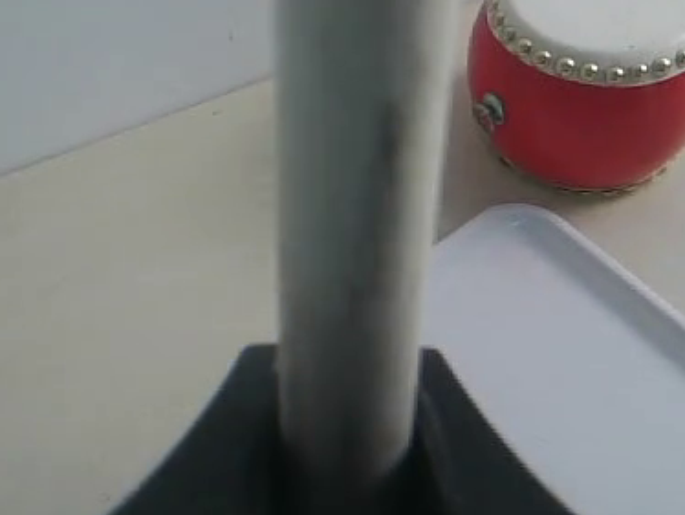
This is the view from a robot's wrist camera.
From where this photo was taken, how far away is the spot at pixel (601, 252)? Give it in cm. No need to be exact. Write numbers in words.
Fifty-two centimetres

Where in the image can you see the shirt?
No shirt visible

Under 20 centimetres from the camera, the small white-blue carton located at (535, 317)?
Not in view

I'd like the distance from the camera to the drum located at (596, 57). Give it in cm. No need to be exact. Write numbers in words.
Forty-eight centimetres

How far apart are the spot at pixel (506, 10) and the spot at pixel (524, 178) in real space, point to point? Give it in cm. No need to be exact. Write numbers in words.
Eleven centimetres

